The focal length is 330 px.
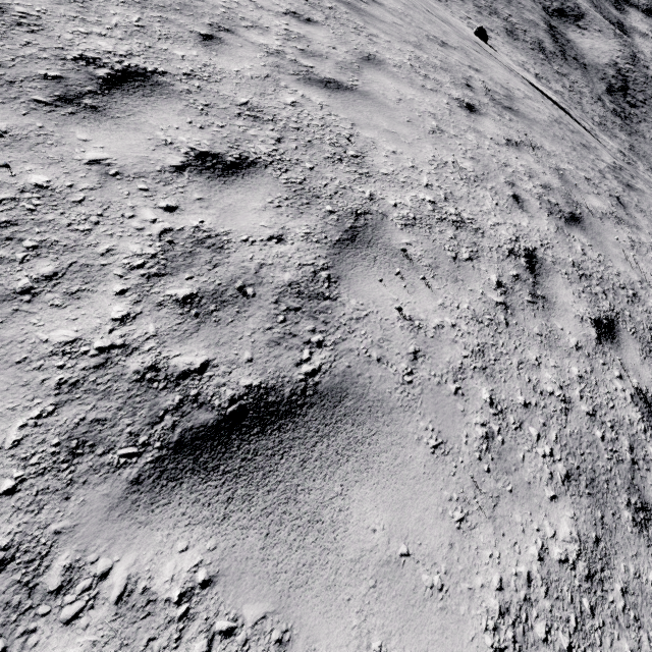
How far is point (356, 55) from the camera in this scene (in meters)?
4.85

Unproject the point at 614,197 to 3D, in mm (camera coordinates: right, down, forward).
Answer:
(6309, -2815, 7121)

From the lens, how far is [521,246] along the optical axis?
3.66 m

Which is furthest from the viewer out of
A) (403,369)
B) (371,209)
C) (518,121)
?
(518,121)

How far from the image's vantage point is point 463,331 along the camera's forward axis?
2496mm

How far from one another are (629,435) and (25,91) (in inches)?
201

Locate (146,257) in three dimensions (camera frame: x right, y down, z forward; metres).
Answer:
(-1.02, -0.39, 1.84)

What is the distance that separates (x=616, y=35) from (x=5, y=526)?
4726 inches

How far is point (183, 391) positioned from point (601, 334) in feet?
13.1

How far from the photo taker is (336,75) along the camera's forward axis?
4.13 meters

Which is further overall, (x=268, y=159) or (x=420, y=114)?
(x=420, y=114)

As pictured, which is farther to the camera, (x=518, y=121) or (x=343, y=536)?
(x=518, y=121)

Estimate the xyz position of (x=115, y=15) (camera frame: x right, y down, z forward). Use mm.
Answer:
(-1877, -2767, 2908)

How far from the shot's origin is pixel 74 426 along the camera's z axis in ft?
4.37

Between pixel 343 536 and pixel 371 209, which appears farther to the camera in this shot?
pixel 371 209

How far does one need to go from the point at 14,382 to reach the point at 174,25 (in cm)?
372

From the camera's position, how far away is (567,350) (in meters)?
2.96

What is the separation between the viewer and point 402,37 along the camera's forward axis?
6617 millimetres

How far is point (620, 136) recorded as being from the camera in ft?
137

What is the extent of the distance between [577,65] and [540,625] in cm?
7542

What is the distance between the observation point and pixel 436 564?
1.55 meters

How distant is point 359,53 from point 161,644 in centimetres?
658

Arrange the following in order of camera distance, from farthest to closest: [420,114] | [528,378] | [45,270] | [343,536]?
[420,114] > [528,378] > [45,270] > [343,536]
